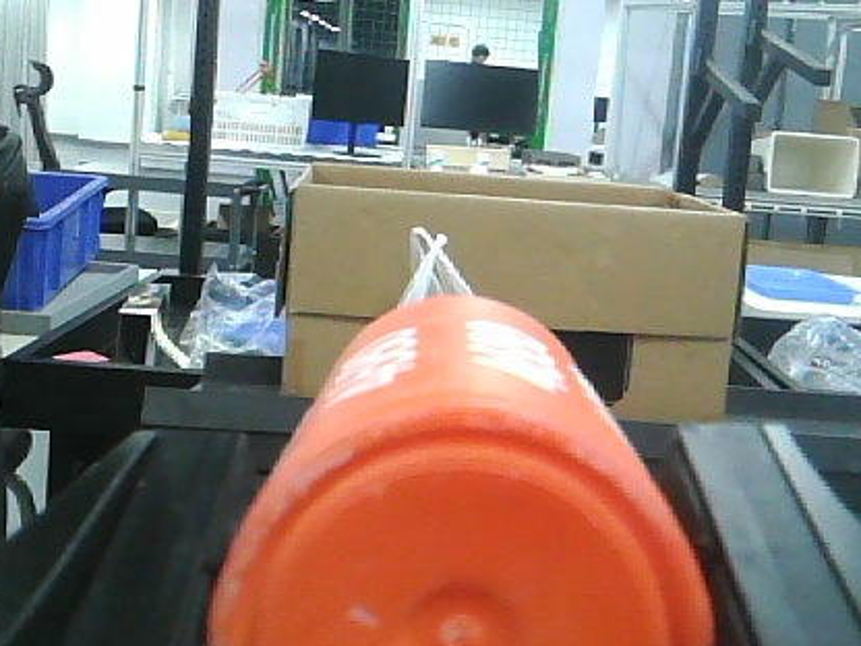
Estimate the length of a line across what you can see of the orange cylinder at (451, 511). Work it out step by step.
Real span ≈ 3.4 cm
Endpoints: (249, 511), (671, 511)
Span in the image = 671 - 249 = 422 px
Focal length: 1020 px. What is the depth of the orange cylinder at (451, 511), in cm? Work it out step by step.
Distance from the camera = focal length * real span / span in the image = 1020 * 3.4 / 422 = 8.2 cm
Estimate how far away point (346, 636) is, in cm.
7.9
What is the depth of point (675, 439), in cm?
9.7
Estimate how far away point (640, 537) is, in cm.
8.0
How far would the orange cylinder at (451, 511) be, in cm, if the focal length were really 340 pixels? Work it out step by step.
Distance from the camera = focal length * real span / span in the image = 340 * 3.4 / 422 = 2.7 cm
